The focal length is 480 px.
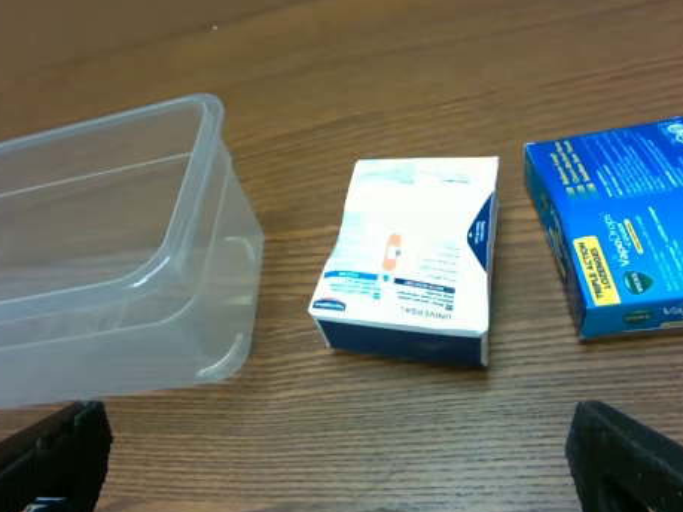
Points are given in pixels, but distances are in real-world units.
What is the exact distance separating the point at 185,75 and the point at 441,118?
0.305 metres

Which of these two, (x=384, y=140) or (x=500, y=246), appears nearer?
(x=500, y=246)

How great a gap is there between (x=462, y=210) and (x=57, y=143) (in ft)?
0.742

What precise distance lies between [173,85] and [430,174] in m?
0.360

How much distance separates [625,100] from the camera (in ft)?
1.037

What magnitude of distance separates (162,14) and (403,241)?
0.522m

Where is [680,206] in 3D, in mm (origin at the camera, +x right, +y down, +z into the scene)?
(152, -22, 217)

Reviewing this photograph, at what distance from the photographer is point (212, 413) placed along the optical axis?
0.246m

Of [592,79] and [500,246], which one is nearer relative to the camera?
[500,246]

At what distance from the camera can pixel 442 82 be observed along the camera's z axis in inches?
15.03

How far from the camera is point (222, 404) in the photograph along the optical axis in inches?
9.74

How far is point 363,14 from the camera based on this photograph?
19.58 inches

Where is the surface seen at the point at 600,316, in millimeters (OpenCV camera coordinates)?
(108, 25, 204)

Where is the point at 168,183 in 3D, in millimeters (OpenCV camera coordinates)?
(-105, -44, 292)

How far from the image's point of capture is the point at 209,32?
57.5 cm

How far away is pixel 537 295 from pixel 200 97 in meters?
0.201

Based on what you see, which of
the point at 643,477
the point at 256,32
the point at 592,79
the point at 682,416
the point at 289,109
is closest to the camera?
the point at 643,477

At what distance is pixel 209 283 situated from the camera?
0.214 meters

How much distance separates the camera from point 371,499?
0.201m

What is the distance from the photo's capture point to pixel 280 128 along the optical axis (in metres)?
0.398

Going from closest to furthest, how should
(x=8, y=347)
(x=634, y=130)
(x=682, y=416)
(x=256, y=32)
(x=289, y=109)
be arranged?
(x=682, y=416)
(x=8, y=347)
(x=634, y=130)
(x=289, y=109)
(x=256, y=32)

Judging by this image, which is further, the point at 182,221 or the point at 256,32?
the point at 256,32

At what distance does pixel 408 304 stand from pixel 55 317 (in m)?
0.146
